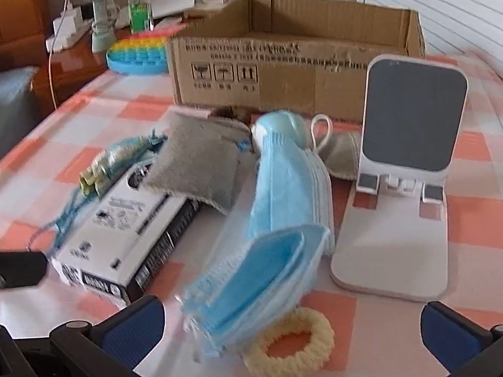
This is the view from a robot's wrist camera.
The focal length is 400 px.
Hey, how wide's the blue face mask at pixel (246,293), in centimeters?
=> 4.0 centimeters
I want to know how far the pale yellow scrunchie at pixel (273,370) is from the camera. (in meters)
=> 0.183 meters
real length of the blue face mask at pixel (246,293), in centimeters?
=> 8.9 centimeters
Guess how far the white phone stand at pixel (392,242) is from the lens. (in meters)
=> 0.262 meters
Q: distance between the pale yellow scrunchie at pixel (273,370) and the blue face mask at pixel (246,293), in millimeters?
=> 42 millimeters
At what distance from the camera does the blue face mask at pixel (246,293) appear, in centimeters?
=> 19.9 centimeters
